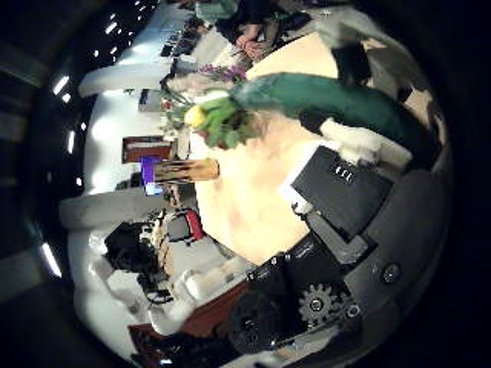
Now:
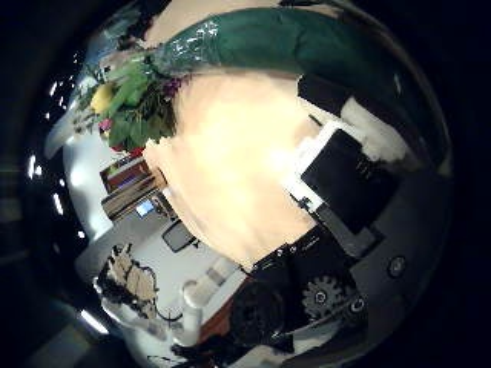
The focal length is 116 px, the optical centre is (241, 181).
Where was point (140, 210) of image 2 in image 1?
[148, 189]
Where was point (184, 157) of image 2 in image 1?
[274, 166]
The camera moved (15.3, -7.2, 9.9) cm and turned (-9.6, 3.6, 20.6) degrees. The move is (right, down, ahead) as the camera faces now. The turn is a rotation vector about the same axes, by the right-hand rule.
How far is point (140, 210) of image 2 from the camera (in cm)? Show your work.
Same point in image 1: (148, 189)
Lens distortion: too large to triangulate
Depth ~ 165.0 cm
